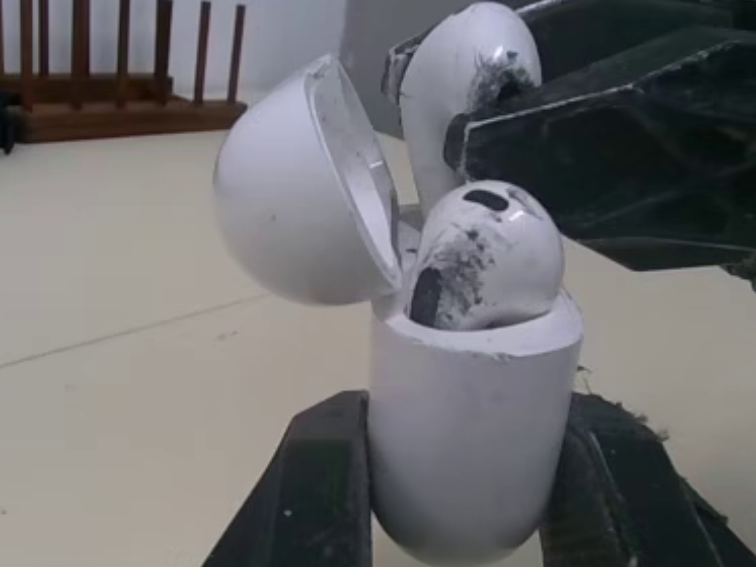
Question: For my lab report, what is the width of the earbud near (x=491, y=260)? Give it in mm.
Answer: 13 mm

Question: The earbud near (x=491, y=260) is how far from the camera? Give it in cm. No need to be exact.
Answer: 7 cm

